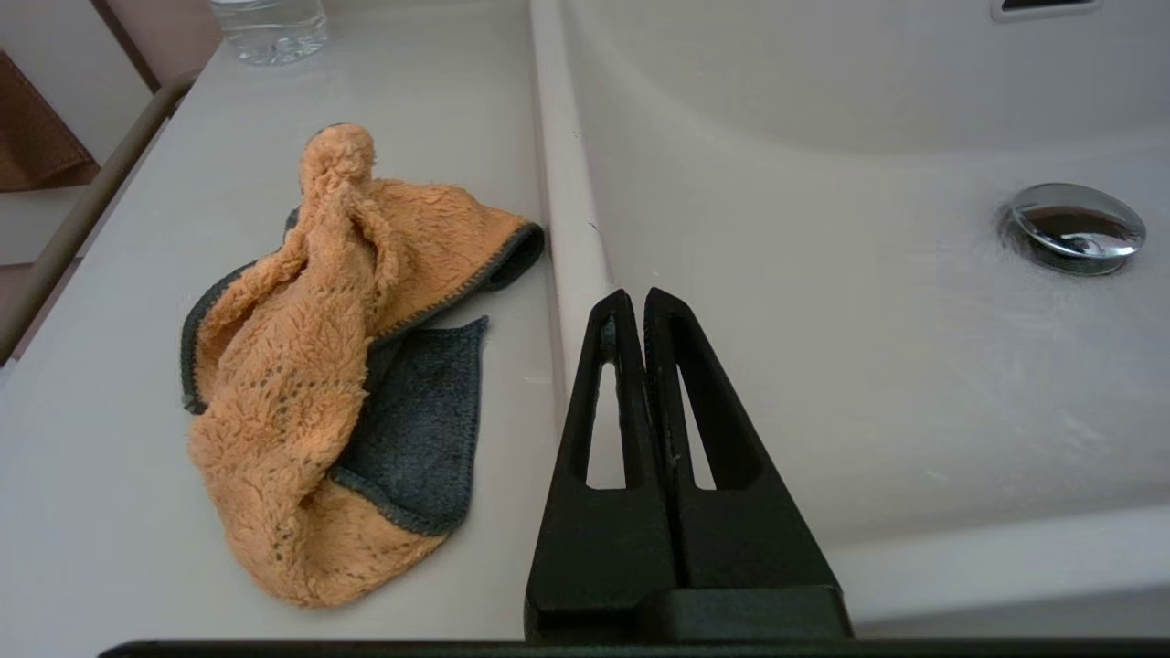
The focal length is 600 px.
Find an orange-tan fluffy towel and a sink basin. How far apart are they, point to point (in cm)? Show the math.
Orange-tan fluffy towel: pixel (343, 396), depth ≈ 17.7 cm
Sink basin: pixel (793, 143), depth ≈ 37.6 cm
Gap in the image plane ≈ 24.8 cm
Depth gap = 37.6 - 17.7 = 19.9 cm
Straight-line distance = sqrt(gap in the image plane^2 + depth gap^2) = sqrt(24.8^2 + 19.9^2) = 31.8 cm
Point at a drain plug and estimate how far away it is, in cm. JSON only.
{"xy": [1070, 227], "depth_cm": 31.4}
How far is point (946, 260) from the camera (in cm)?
31.7
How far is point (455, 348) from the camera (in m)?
0.236
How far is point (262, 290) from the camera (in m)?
0.184
